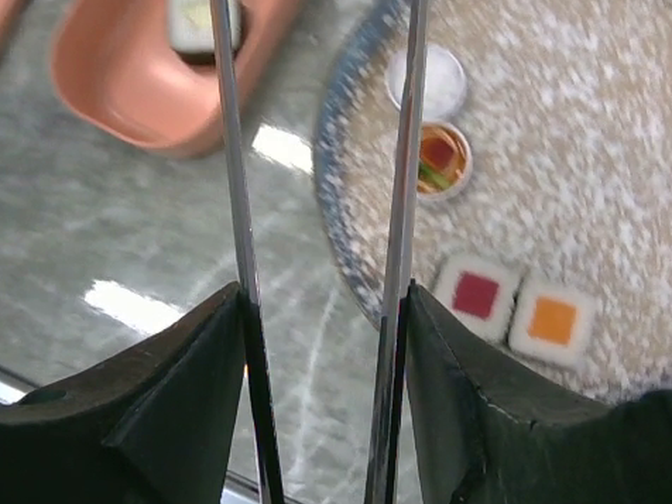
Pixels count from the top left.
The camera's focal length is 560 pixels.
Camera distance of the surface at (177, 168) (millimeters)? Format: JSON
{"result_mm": 335}
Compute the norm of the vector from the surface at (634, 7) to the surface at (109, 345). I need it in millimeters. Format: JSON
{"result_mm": 366}
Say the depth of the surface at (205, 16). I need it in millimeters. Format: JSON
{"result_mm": 308}
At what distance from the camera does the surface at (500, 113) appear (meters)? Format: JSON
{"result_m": 0.315}
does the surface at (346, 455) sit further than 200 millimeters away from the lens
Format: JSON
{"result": true}
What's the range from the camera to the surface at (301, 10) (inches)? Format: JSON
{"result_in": 13.2}
